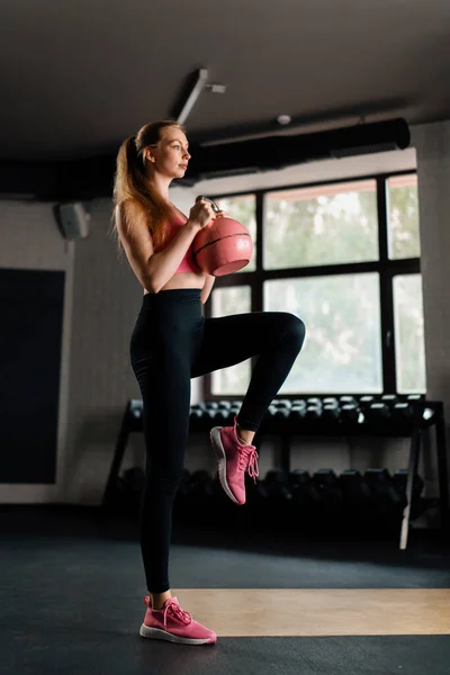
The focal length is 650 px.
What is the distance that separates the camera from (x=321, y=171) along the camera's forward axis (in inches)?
208

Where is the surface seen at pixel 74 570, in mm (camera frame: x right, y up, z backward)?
(-657, -1022, -2863)

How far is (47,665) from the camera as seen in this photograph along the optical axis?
60.7 inches

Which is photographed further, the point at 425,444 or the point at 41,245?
the point at 41,245

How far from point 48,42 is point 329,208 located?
2565mm

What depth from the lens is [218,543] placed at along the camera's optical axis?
3777mm

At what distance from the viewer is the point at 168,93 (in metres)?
4.48

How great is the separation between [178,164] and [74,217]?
13.2ft

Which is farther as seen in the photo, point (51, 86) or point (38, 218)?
point (38, 218)

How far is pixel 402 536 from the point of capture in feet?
12.0

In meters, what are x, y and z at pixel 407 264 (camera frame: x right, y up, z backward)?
(1.40, 0.56, -5.02)

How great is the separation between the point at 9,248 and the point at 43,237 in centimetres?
31

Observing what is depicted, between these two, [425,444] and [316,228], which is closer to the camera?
[425,444]

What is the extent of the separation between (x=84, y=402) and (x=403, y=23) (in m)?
3.75

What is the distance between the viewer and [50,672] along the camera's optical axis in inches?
58.5

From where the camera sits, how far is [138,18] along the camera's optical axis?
11.9ft

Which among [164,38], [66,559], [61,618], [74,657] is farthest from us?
[164,38]

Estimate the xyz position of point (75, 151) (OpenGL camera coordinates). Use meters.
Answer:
(-1.24, 1.55, -5.46)

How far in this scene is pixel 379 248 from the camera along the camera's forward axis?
5.14 metres

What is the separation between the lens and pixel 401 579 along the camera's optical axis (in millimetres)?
2732

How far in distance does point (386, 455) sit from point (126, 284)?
257 centimetres

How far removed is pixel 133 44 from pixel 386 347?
2.78 metres

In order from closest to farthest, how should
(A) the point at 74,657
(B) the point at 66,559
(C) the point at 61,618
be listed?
(A) the point at 74,657 < (C) the point at 61,618 < (B) the point at 66,559
